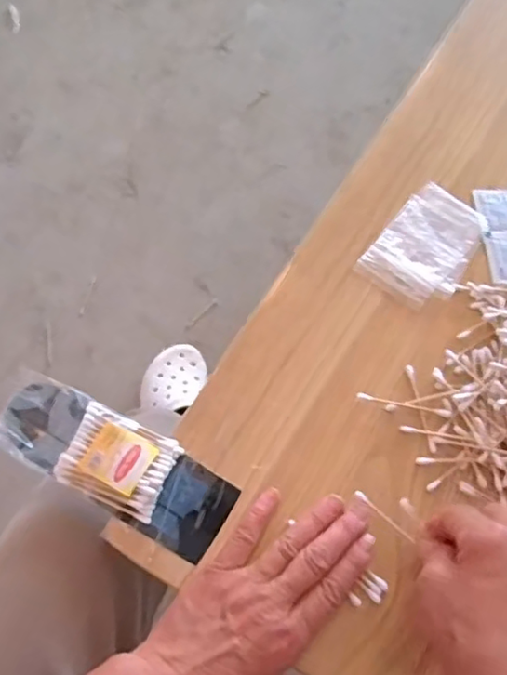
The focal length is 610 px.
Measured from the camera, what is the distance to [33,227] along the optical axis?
110.2cm

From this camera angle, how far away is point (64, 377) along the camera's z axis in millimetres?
999

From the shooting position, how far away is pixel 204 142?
1.206 metres

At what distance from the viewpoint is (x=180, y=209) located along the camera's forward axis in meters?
1.136

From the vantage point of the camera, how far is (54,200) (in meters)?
1.131

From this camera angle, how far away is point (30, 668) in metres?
0.384

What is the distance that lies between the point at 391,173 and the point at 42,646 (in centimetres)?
47.0

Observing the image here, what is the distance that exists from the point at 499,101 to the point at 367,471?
1.321 feet

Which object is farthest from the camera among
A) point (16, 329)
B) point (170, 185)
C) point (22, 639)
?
point (170, 185)

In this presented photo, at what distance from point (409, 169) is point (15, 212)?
79.4 cm

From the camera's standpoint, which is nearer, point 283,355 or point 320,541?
point 320,541

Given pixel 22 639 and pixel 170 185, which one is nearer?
pixel 22 639

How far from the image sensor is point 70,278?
1076 mm

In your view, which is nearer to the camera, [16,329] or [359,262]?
[359,262]

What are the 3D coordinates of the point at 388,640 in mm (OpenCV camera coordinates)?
(90, 202, 403)

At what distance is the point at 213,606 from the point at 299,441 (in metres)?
0.132

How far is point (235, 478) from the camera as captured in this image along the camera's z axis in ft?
1.445

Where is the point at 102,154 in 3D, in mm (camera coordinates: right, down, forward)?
(-286, -347, 1176)

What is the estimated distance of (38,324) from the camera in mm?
1026

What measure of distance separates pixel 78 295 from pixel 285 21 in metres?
0.814

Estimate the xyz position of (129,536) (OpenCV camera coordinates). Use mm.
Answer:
(-85, 137, 418)

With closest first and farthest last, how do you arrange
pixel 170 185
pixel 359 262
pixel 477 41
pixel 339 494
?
pixel 339 494, pixel 359 262, pixel 477 41, pixel 170 185

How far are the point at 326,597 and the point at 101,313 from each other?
762 mm
